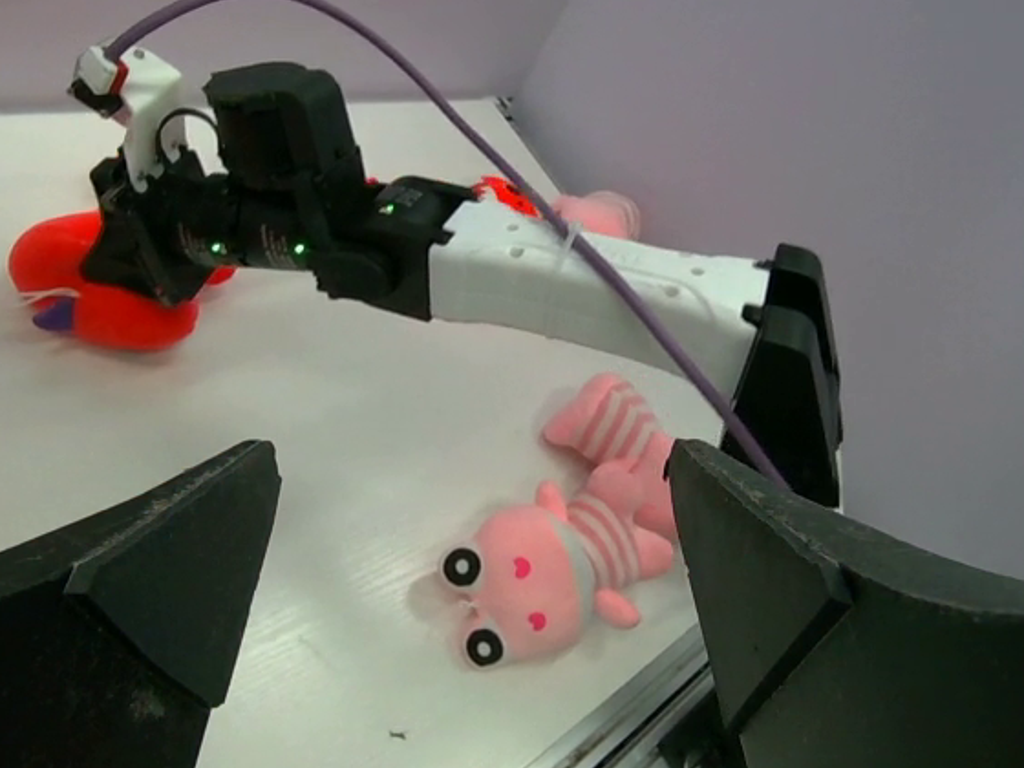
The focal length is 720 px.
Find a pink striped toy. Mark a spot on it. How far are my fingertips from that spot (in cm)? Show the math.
Where the fingertips would meet: pixel (472, 452), depth ≈ 14.9 cm
Pink striped toy: pixel (551, 564), depth ≈ 54.2 cm
Ahead = object depth − fingertip depth = 54.2 − 14.9 = 39.3 cm
Right of the fingertips ≈ 4.4 cm
Down from the fingertips ≈ 12.7 cm
Total distance = √(ahead² + right² + down²) = √(39.3² + 4.4² + 12.7²) = 41.5 cm
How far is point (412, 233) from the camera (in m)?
0.398
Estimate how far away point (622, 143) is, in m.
0.928
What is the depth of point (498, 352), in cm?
74.6
